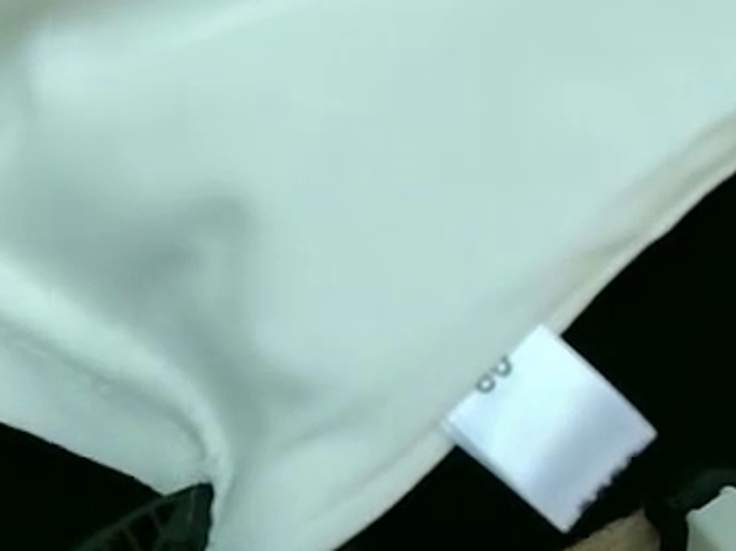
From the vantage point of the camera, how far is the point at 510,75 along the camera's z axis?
14.7 cm

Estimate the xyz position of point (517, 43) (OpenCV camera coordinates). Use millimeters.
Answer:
(22, -34, 147)

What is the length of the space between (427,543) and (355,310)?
49 millimetres

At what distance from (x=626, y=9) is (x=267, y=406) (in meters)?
0.080

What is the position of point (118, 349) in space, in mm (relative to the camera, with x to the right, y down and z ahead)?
(-39, 11, 148)

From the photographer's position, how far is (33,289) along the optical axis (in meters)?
0.145

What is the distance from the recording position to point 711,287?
0.155 m

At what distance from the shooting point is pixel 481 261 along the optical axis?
14.7 centimetres

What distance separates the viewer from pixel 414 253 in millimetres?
146

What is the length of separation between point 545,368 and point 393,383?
0.084 feet

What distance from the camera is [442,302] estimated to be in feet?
0.480

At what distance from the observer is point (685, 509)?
16.8cm

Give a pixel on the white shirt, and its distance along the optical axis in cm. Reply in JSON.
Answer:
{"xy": [284, 206], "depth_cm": 14.3}

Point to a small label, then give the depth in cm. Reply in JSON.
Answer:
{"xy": [549, 426], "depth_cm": 15.4}

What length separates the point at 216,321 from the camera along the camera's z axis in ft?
0.477
